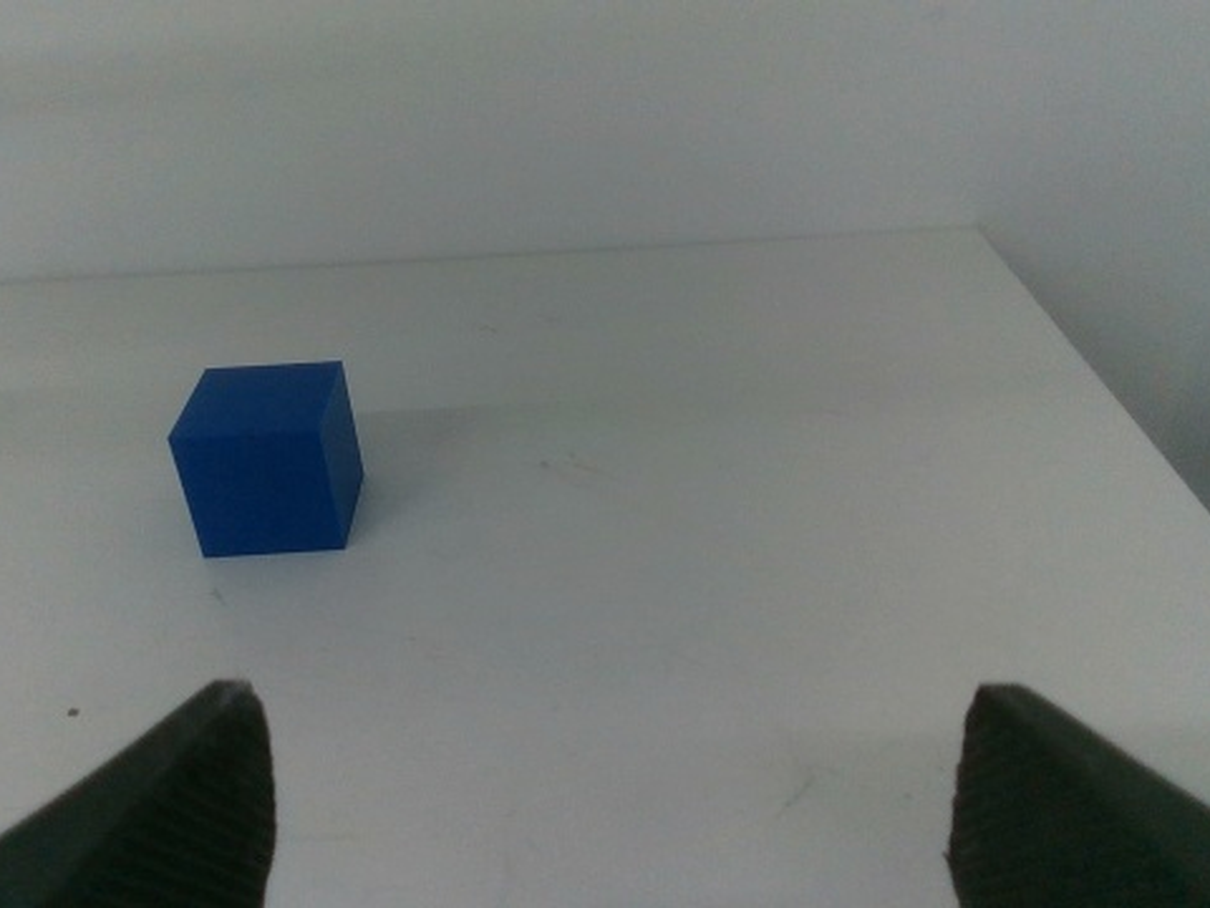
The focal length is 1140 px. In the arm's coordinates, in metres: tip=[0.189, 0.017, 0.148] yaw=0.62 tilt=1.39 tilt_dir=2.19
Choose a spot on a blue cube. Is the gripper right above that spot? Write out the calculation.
Blue cube: at (268, 455)
Where the gripper would land: below the image
Error right in the image ≈ -0.110 m
Error up in the image ≈ 0.247 m
Image right, in the arm's axes = (cos(yaw), sin(yaw)) = (cos(0.62), sin(0.62)) = (0.814, 0.581)
Image up, in the arm's axes = (-sin(yaw), cos(yaw)) = (-0.581, 0.814)
Move = error right · image right + error up · image up = -0.110 · (0.814, 0.581) + 0.247 · (-0.581, 0.814) = (-0.233, 0.137) m
Goal = tip + move = (0.189, 0.017) + (-0.233, 0.137) = (-0.044, 0.154) m
Length of the move = √((-0.233)² + 0.137²) = 0.270 m
Lined up (within 0.02 m)? 0.270 ≥ 0.02, so no
